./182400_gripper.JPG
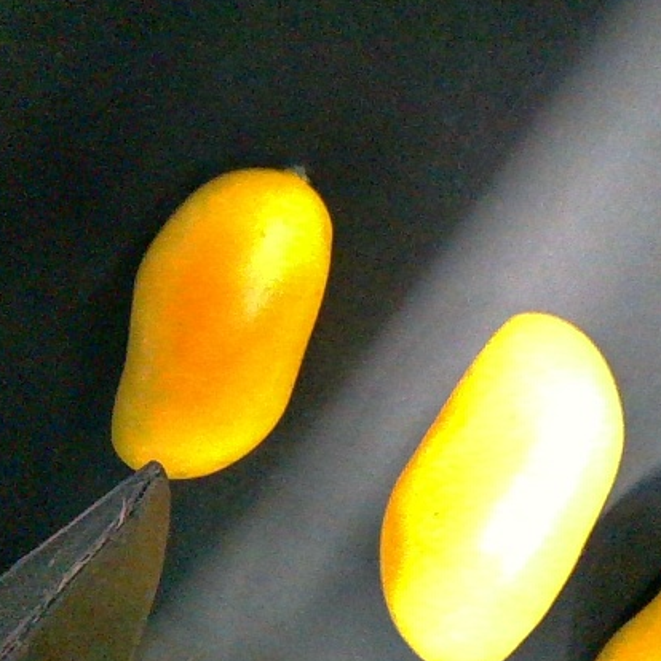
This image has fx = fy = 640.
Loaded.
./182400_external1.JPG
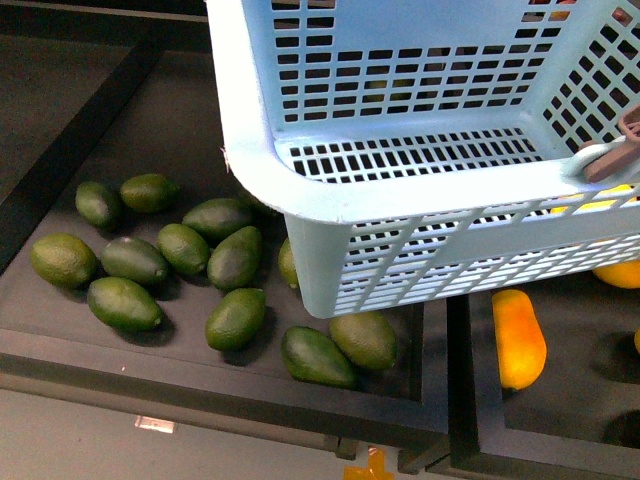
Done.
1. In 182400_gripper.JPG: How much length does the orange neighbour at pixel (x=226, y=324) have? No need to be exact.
about 110 mm
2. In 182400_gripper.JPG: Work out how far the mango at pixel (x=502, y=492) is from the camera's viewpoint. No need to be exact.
about 186 mm
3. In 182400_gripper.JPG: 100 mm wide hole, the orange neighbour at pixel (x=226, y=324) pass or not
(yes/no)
yes
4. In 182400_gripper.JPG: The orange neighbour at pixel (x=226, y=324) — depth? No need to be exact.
about 205 mm
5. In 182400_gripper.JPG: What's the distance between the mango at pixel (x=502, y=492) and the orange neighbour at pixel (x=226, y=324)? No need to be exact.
about 100 mm
